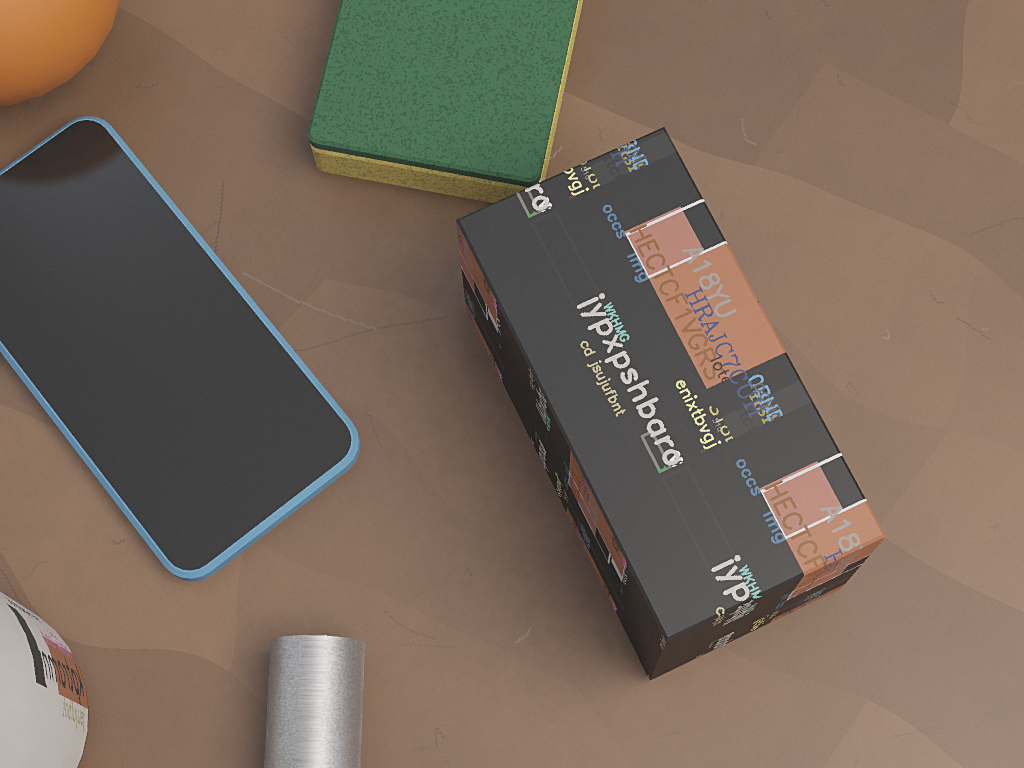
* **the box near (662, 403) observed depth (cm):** 49.2
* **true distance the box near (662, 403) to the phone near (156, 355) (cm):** 16.6
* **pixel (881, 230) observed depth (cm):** 58.6
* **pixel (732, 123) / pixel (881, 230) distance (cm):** 5.8
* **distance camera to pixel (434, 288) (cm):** 58.2
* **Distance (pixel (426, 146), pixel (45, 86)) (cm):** 11.7
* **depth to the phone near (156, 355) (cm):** 56.9
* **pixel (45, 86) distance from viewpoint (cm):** 57.0
